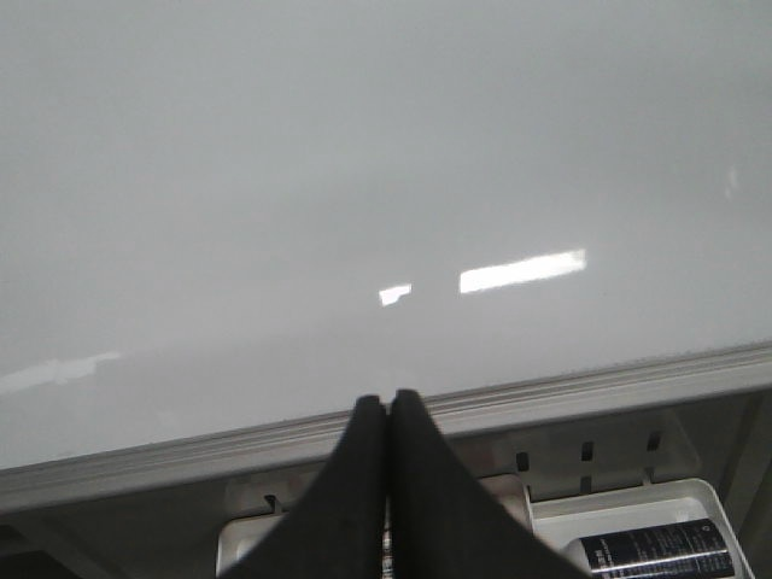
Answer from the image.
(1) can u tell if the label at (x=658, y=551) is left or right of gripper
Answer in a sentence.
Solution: Pretty sure it's right.
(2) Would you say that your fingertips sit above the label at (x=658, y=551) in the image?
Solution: Yes.
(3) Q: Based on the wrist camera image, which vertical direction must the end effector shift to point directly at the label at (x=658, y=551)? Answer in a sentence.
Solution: Go down.
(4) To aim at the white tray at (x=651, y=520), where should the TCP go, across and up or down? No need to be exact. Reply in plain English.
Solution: 17cm right and 21cm down to line up with the white tray at (x=651, y=520).
